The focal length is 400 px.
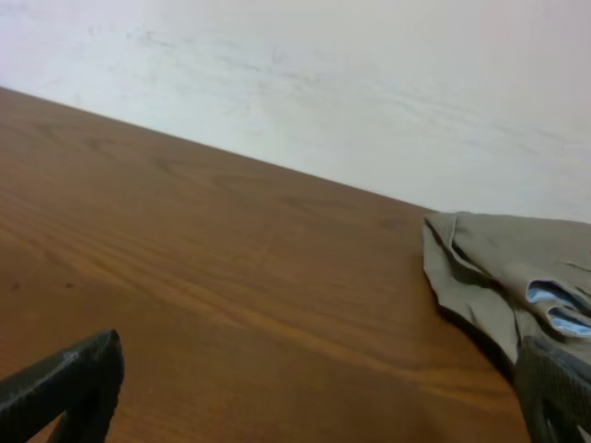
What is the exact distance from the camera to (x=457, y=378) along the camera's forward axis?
324 millimetres

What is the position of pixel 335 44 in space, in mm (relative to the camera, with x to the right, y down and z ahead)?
(55, -240, 539)

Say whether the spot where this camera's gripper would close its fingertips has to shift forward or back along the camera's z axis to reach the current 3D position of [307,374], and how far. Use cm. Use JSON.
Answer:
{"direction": "forward", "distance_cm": 21.1}

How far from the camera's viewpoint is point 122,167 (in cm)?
54.7

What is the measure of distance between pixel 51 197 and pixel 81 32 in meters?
0.33

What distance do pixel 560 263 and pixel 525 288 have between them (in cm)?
9.5

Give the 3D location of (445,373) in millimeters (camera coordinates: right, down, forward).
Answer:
(125, 127, 326)

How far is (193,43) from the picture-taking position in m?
0.60

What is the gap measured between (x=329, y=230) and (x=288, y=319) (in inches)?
6.64

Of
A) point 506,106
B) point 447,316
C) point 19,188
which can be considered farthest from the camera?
point 506,106

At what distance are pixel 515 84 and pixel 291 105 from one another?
1.001ft

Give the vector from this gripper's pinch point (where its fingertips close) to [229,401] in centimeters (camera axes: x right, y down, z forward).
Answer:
(-5.0, 9.0, 18.3)

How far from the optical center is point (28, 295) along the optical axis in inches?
13.03

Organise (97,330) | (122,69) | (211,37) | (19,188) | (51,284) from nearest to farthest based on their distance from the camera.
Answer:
(97,330) → (51,284) → (19,188) → (211,37) → (122,69)

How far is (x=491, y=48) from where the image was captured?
1.595 ft

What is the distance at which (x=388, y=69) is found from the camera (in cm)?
53.2

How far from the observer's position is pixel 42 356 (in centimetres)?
28.6

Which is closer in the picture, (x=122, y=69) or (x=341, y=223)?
(x=341, y=223)

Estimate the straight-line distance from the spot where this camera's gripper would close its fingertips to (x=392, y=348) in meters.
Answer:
0.27

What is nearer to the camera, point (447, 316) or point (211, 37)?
point (447, 316)

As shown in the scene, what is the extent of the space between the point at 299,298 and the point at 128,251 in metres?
0.17

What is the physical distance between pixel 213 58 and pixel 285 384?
48.4 cm

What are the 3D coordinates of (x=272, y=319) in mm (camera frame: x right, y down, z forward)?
(-19, 85, 351)

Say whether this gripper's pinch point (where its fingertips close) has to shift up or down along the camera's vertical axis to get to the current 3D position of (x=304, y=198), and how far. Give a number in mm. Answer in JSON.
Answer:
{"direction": "up", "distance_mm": 66}

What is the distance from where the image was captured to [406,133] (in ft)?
1.84

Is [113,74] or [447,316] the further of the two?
[113,74]

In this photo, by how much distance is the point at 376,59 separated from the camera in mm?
531
